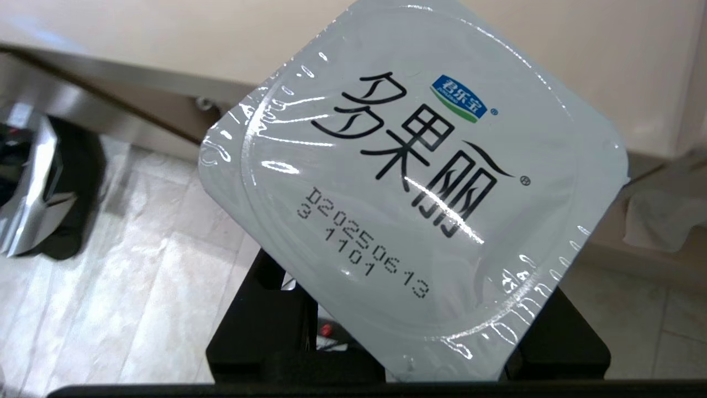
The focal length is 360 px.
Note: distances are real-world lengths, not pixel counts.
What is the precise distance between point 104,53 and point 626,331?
1291 mm

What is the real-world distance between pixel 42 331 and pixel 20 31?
5.794 feet

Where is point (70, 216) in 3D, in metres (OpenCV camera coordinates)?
(-1.254, 0.073, 1.569)

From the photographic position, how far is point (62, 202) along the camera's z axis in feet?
4.997

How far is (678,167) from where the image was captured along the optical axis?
253mm

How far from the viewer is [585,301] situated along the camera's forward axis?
1001 millimetres

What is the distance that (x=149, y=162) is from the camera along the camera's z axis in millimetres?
1552

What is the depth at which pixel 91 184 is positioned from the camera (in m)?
1.606

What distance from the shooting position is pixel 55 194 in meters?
1.493

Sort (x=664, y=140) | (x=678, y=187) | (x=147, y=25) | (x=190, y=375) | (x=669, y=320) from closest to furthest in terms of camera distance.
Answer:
(x=664, y=140) < (x=678, y=187) < (x=147, y=25) < (x=669, y=320) < (x=190, y=375)

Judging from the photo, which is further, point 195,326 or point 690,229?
point 195,326

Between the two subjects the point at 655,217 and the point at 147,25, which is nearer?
the point at 147,25

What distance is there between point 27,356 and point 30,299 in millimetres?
258

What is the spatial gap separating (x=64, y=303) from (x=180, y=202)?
0.789m

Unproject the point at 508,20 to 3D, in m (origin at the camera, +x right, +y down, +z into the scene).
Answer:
(0.125, -0.147, 0.293)

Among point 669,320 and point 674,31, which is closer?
point 674,31

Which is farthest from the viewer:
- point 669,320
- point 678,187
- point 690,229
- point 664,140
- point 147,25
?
point 669,320

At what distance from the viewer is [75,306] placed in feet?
5.311

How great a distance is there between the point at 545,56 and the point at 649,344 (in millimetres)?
1054

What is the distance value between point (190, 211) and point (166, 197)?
14.9cm

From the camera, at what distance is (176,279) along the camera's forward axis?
1447 mm

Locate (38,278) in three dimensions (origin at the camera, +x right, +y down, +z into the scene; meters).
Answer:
(-1.531, 0.376, 1.720)

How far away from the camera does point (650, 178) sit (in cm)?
29.5
